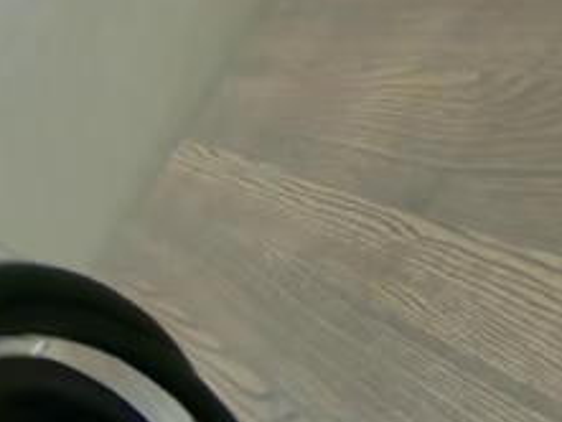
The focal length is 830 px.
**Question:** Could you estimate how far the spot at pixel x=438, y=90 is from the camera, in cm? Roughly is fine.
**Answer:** 66 centimetres

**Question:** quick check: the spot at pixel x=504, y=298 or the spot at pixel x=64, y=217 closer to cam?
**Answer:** the spot at pixel x=504, y=298

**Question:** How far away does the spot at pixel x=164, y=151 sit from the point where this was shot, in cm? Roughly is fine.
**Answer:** 102 centimetres

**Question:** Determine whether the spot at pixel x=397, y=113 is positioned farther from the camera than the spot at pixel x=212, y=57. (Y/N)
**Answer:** N

